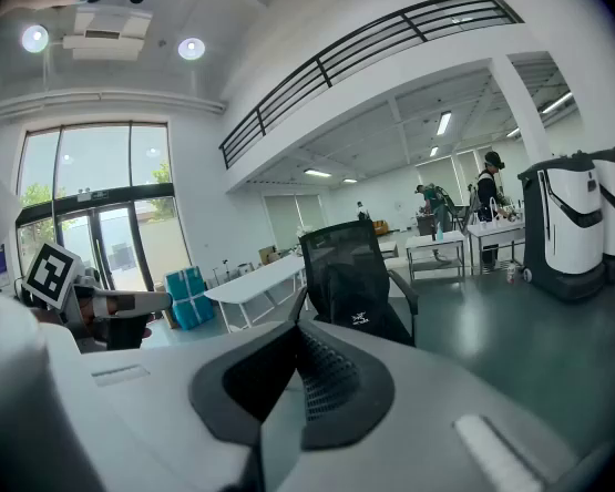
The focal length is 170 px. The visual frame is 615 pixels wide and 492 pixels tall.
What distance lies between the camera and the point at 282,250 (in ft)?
16.396

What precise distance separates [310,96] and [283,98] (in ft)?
1.987

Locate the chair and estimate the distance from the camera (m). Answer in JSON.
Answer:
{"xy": [338, 249], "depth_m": 1.033}

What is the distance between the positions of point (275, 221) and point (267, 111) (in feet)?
10.029

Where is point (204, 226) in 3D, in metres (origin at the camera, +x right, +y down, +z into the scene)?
(-2.308, -0.426, 3.370)

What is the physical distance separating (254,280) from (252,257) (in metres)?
3.272

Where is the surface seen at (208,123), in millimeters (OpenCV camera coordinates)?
(-2546, -3196, 3349)

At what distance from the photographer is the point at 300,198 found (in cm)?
601.6

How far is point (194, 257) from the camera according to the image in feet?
10.390

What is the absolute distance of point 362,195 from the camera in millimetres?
5734

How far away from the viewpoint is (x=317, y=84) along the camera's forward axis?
6.557ft

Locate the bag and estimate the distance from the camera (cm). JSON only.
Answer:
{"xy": [366, 318], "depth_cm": 64.7}

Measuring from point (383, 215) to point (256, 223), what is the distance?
170.28 inches

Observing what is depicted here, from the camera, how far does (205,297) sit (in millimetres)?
2349

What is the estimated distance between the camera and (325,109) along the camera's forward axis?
190.1cm

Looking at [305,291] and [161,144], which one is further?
[161,144]

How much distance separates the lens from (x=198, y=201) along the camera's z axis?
3282 millimetres

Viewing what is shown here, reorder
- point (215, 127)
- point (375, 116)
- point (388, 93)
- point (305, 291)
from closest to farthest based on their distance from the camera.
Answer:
point (305, 291)
point (388, 93)
point (375, 116)
point (215, 127)

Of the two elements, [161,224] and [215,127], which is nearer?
[161,224]
